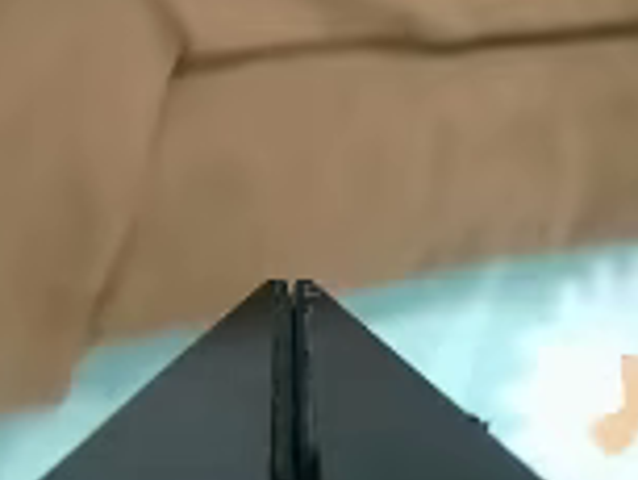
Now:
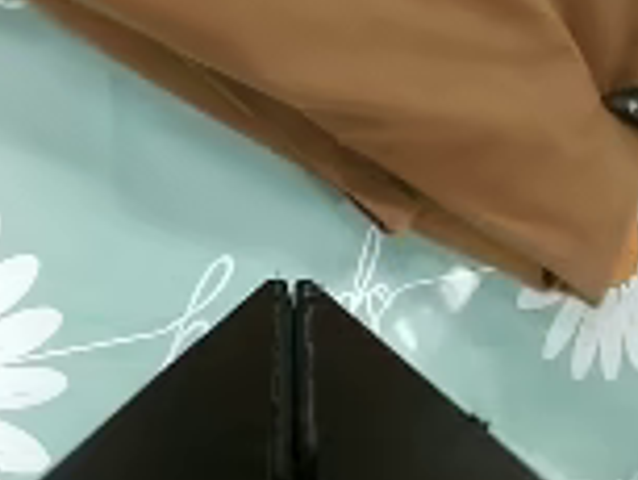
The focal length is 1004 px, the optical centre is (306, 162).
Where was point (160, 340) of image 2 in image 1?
out of view
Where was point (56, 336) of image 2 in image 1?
out of view
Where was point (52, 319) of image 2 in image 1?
out of view
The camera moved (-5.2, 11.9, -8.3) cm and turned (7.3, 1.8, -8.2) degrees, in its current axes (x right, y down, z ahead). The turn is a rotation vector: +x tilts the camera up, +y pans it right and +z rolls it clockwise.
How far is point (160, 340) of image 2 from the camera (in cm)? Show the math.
In image 1: out of view, so can't triangulate
Depth by eye ~ 33.9 cm
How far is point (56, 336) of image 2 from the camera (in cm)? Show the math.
In image 1: out of view, so can't triangulate
Depth by eye ~ 32.1 cm
